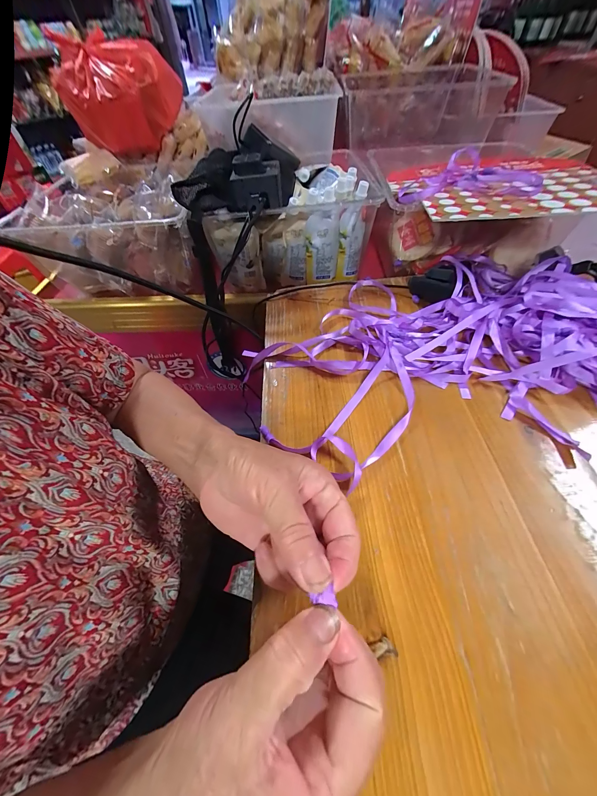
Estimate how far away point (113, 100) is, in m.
0.504
